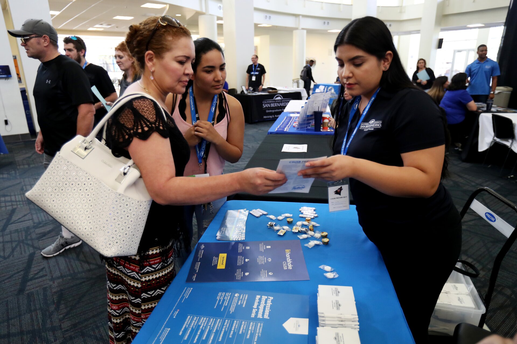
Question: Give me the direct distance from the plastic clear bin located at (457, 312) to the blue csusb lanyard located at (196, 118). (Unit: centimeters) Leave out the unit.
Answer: 126.7

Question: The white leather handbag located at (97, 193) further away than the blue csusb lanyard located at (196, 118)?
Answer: No.

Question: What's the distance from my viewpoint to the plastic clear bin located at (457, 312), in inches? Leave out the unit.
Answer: 55.6

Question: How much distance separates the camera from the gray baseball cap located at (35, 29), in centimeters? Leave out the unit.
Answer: 197.3

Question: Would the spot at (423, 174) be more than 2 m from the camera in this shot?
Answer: No.

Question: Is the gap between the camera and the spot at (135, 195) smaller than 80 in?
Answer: Yes.

